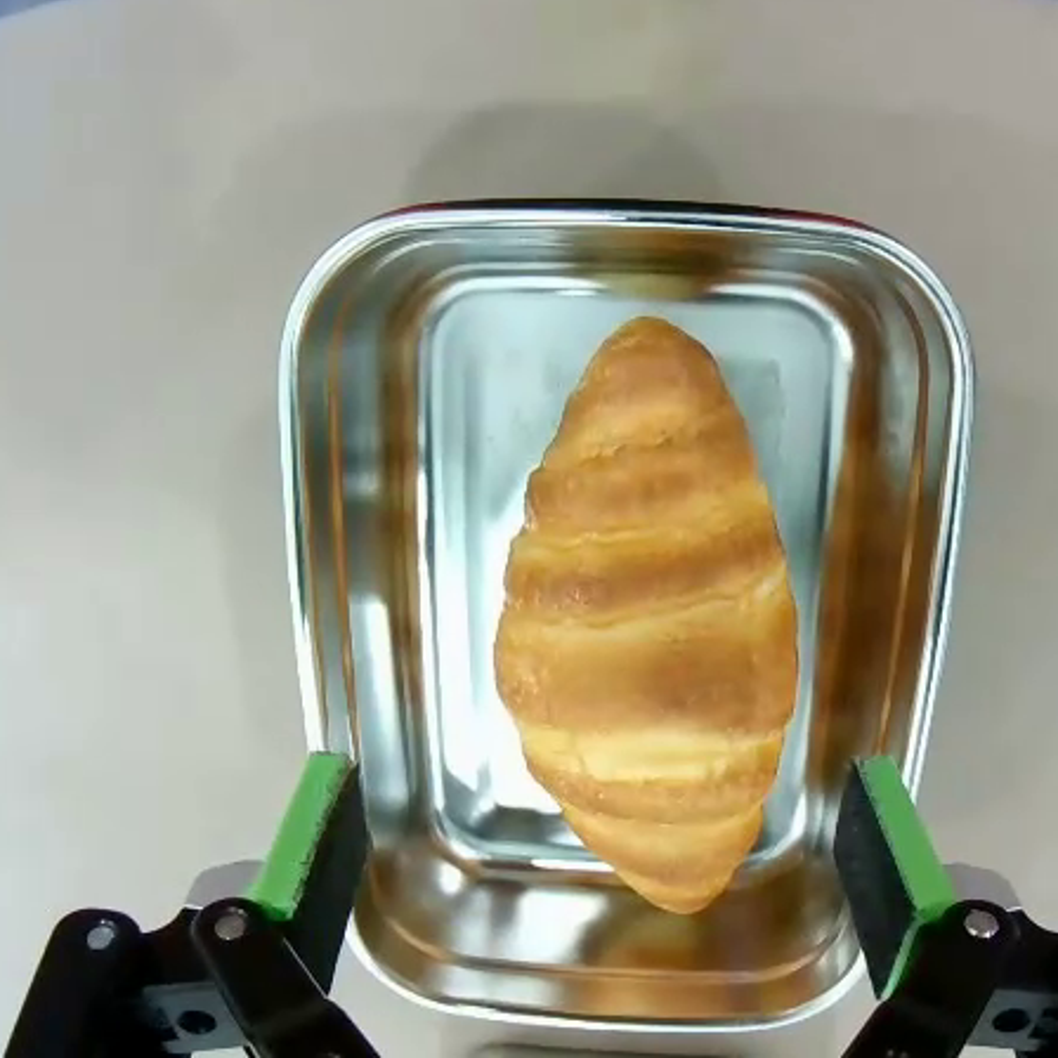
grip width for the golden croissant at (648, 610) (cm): 6.2
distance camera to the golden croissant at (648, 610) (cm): 16.7
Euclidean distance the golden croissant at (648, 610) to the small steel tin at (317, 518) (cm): 6.9
